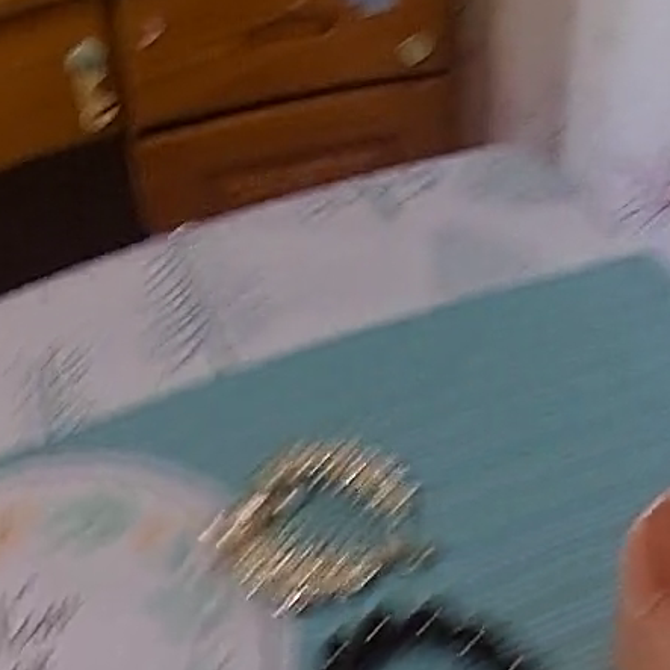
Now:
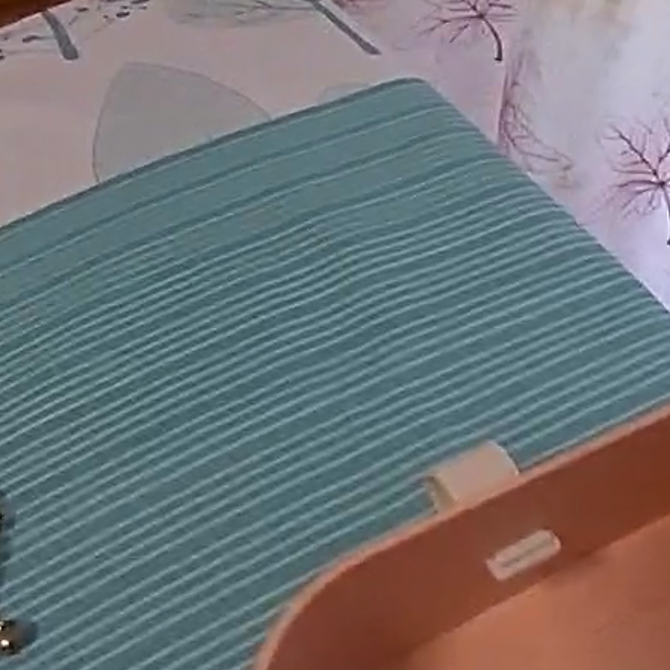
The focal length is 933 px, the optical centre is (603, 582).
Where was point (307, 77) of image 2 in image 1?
[577, 247]
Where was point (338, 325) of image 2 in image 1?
[626, 402]
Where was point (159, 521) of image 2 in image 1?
[524, 501]
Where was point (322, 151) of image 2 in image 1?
[598, 296]
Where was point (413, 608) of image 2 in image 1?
out of view
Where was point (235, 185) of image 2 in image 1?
[542, 313]
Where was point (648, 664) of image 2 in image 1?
out of view
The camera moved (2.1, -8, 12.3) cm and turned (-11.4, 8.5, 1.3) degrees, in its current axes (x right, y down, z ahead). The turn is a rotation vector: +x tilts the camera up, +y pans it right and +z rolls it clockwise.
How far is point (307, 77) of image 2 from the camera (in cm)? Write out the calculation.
Match in image 1: (577, 247)
Lens distortion: too large to triangulate
Depth ≈ 27.8 cm
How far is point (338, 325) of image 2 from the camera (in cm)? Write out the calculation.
Match in image 1: (626, 402)
Lens distortion: too large to triangulate
Depth ≈ 22.8 cm
